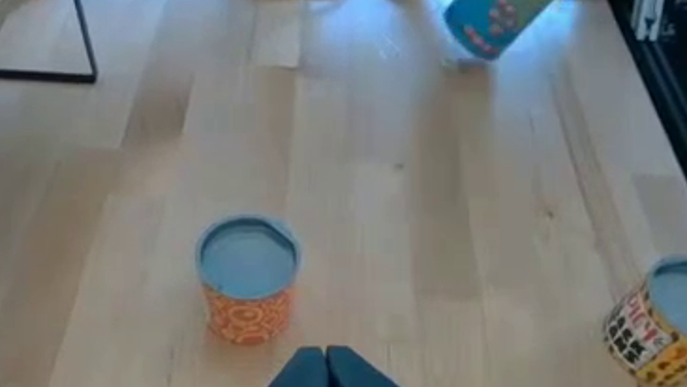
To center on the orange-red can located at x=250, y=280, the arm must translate left.
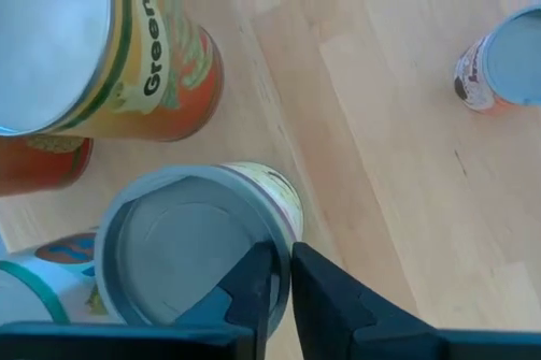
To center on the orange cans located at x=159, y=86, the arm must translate left.
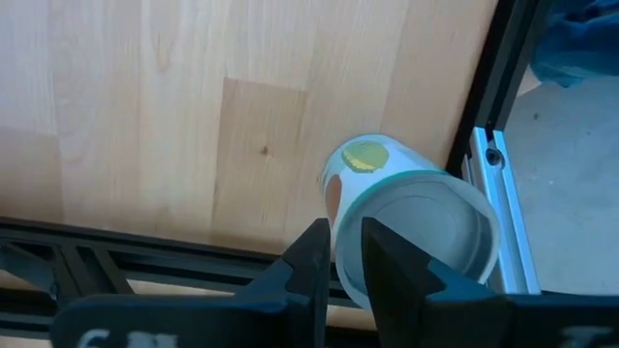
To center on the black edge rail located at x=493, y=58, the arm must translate right.
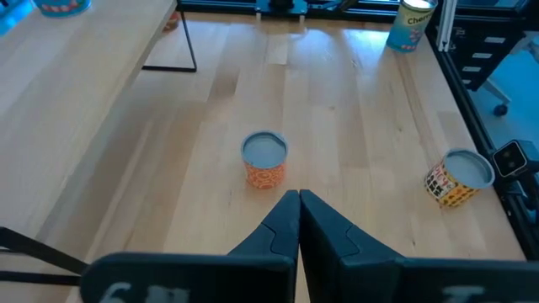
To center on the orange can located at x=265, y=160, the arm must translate left.
